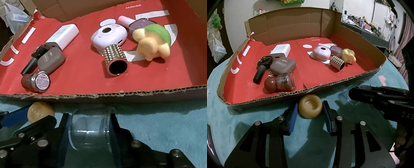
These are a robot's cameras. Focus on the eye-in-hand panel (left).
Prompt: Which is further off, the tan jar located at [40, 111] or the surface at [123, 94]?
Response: tan jar located at [40, 111]

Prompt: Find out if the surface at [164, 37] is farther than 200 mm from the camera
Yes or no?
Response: no

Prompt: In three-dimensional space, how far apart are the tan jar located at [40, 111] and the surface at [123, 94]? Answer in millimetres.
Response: 103

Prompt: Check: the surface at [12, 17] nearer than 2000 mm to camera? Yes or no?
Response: yes

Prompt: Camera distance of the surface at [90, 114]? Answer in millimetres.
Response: 109

